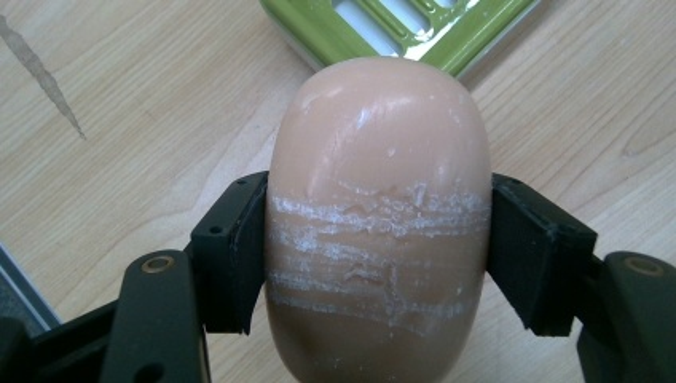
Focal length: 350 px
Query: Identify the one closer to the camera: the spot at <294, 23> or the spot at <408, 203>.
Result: The spot at <408, 203>.
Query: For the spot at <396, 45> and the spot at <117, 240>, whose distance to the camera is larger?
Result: The spot at <117, 240>.
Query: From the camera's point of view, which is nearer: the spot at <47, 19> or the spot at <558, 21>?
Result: The spot at <558, 21>.
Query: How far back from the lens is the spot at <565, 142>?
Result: ~16.0 cm.
